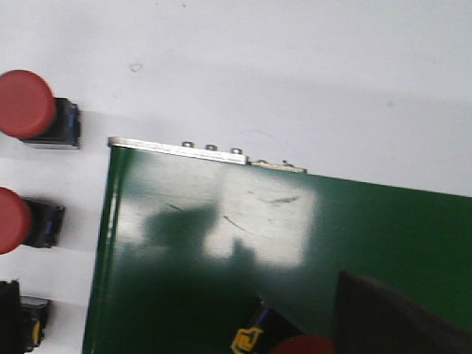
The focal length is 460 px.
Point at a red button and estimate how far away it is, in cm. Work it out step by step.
Position in the image: (21, 103)
Edge pixels: (21, 70), (21, 137)
Size in pixels = 137 - 70 = 67 px
Real size ~ 3.7 cm
Distance from the camera = focal length * real size / size in pixels = 460 * 3.7 / 67 = 25.4 cm
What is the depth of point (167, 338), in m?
0.252
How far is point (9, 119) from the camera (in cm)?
25.4
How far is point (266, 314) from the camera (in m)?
0.243
